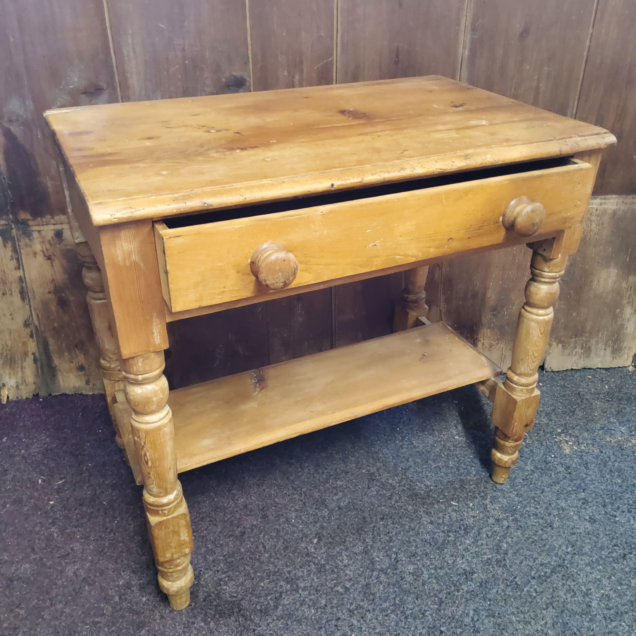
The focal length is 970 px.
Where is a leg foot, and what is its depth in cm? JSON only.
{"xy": [504, 456], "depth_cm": 176.5}
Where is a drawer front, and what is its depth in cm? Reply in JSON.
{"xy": [364, 234], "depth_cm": 133.0}
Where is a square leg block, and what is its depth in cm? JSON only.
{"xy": [514, 411], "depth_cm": 169.9}
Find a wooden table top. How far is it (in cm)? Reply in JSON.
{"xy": [297, 144], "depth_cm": 139.4}
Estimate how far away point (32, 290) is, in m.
1.896
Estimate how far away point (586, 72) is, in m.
1.858
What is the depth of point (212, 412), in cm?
163.7
